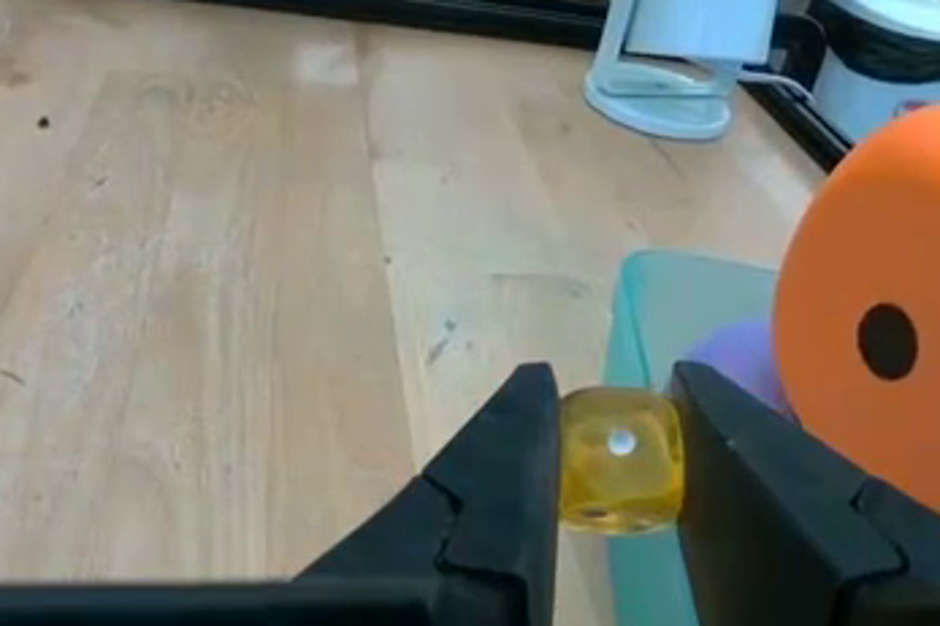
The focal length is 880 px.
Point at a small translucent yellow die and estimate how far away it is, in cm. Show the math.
Pixel: (618, 421)
Edge pixels: (620, 388), (620, 532)
Size in the image = 532 - 388 = 144 px
Real size: about 1.6 cm
Depth = focal length * real size / size in the image = 880 * 1.6 / 144 = 9.8 cm
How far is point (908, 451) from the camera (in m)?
0.186
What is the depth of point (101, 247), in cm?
35.4
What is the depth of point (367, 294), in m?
0.366
